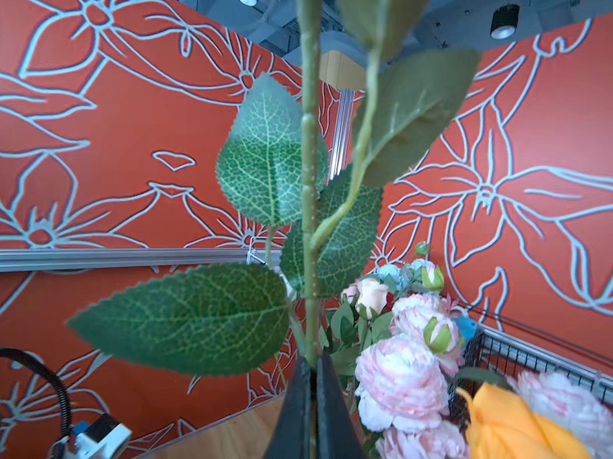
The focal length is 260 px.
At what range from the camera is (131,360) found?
0.064 metres

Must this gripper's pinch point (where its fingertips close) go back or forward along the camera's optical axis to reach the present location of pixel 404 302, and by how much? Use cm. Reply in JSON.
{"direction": "forward", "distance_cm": 25.0}

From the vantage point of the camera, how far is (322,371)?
0.083 m

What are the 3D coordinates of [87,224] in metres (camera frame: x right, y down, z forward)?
(-0.427, -0.010, 0.515)

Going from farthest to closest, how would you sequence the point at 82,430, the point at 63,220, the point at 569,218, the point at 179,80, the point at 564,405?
the point at 179,80 > the point at 63,220 > the point at 569,218 > the point at 82,430 > the point at 564,405

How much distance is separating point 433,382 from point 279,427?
19.1 centimetres

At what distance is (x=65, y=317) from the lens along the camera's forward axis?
1.703ft

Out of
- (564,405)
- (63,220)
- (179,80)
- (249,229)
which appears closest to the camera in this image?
(564,405)

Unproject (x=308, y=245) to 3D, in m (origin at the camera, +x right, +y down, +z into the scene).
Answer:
(0.001, 0.005, 0.080)

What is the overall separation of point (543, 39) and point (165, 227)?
0.844 meters

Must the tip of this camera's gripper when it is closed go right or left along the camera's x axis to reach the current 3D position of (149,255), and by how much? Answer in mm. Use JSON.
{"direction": "left", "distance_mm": 342}

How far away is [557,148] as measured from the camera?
44.0 cm

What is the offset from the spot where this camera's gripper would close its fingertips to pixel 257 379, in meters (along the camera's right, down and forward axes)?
(-0.154, 0.392, 0.731)

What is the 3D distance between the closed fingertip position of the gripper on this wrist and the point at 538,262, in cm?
55.7

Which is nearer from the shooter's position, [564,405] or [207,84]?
[564,405]

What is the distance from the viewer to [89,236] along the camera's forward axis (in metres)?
0.521

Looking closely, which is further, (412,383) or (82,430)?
(82,430)

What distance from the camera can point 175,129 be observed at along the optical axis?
0.578m

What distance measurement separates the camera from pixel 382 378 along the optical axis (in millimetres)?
207

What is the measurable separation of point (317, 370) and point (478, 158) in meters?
0.612

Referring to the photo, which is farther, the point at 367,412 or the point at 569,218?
the point at 569,218

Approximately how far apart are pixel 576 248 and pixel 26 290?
0.962m

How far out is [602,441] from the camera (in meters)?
0.196

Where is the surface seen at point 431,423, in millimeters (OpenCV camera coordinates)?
(93, 134, 191)

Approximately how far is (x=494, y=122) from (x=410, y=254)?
327 millimetres

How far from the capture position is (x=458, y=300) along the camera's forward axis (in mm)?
559

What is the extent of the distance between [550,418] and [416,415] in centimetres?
11.3
